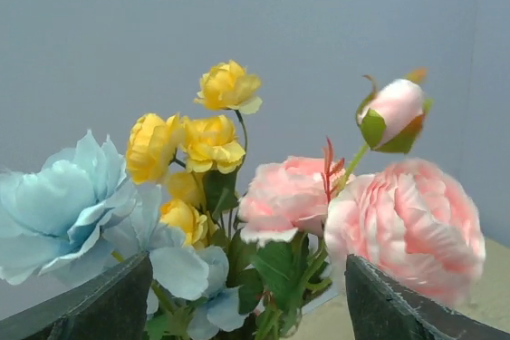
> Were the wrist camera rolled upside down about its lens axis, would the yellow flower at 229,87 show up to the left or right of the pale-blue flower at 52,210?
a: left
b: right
a
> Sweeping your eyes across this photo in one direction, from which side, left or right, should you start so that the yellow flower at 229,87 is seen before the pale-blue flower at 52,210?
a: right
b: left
a
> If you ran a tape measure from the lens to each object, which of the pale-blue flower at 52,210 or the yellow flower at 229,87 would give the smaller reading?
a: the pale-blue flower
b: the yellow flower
a
